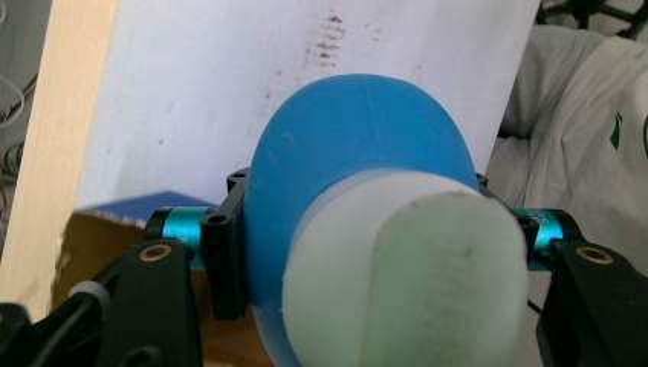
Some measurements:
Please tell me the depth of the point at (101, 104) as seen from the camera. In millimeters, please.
About 418 millimeters.
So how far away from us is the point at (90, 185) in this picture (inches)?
About 16.9 inches.
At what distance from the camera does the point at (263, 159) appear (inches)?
About 3.5 inches.
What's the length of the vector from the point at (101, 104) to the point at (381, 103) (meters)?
About 0.452 meters.
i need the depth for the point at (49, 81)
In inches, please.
About 16.9 inches.
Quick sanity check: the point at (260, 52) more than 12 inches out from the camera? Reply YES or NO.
YES.
